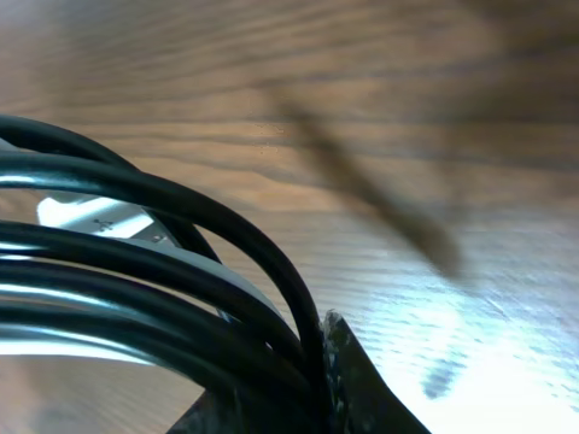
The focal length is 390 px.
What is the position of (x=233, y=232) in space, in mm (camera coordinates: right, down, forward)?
(-11, 3, 80)

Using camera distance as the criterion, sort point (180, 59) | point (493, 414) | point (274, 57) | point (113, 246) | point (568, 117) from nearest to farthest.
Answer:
point (113, 246), point (568, 117), point (493, 414), point (274, 57), point (180, 59)

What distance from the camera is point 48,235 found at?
65 millimetres

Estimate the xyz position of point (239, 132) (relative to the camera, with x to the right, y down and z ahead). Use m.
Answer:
(-0.025, -0.043, 0.197)

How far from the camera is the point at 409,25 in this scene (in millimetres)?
147

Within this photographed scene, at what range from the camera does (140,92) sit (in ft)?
0.769

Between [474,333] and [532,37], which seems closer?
[532,37]

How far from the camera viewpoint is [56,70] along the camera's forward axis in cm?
28.3

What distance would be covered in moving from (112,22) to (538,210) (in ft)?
0.831

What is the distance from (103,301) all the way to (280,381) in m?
0.033

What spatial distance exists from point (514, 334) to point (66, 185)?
0.149m

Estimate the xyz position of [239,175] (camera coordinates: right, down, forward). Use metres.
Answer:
(-0.026, -0.021, 0.201)

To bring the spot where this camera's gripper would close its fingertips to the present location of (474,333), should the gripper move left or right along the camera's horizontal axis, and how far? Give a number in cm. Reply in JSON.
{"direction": "right", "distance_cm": 7.1}

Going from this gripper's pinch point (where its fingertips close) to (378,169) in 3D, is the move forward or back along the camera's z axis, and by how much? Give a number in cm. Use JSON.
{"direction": "forward", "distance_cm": 6.6}

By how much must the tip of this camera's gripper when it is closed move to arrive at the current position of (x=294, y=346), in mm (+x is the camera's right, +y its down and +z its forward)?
(2, -8, -17)

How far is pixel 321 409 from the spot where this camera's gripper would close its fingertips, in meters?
0.031

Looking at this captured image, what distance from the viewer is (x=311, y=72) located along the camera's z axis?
0.172 meters

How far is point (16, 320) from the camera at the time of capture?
0.209 feet

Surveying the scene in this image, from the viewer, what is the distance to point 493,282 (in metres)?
0.142

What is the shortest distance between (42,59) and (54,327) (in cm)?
30.3

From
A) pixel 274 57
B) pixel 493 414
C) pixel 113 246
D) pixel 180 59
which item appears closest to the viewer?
pixel 113 246

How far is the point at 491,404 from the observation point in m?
0.148

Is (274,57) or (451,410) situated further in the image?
(274,57)

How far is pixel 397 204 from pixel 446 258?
0.028 m

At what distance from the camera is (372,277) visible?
0.168 metres

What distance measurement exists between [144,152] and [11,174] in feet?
0.587

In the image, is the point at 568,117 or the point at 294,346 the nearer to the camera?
the point at 294,346
